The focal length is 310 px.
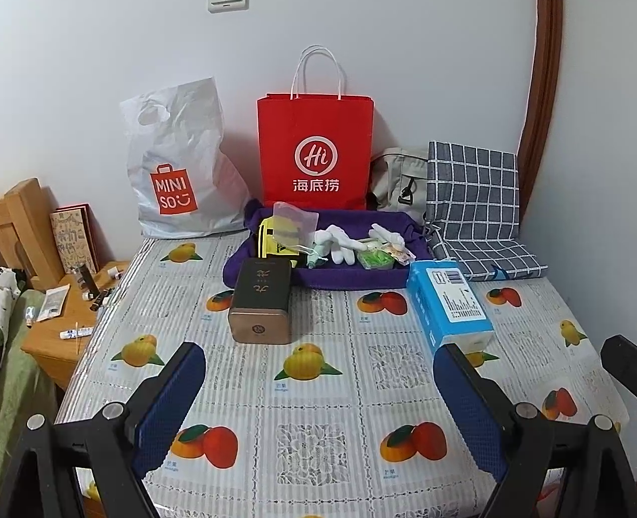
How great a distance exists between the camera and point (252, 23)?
514 millimetres

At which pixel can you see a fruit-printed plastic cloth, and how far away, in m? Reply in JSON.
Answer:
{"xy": [324, 415], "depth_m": 0.337}

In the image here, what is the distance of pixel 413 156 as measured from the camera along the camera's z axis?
2.021ft

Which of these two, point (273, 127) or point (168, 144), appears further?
point (273, 127)

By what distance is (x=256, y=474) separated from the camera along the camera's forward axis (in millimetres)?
271

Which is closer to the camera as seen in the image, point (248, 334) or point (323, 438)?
point (323, 438)

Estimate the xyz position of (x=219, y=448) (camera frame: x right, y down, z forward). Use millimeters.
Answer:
(-113, 216, 292)

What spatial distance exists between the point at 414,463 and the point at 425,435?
0.040 meters

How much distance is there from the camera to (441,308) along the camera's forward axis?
0.408 metres

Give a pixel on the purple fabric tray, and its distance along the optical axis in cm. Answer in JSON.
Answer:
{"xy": [350, 276], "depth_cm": 50.3}

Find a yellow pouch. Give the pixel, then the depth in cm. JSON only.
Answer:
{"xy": [277, 242], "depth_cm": 54.3}

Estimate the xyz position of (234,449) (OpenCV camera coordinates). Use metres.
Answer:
(-0.095, 0.216, 0.292)

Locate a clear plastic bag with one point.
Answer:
[294, 222]

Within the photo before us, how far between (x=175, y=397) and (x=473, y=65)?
843 mm

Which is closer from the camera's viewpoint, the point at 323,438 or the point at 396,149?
the point at 323,438

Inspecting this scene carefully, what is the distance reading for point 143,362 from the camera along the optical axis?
372mm

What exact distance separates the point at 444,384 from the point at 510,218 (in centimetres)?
68.9

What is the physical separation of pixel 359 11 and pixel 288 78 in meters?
0.227

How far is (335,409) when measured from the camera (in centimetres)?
34.4

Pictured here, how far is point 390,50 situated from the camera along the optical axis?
0.571 metres

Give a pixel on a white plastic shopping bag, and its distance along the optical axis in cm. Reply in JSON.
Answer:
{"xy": [179, 169], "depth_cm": 49.9}

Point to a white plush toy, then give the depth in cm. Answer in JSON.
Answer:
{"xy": [342, 242], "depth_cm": 55.0}

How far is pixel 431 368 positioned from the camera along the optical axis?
38.9 cm
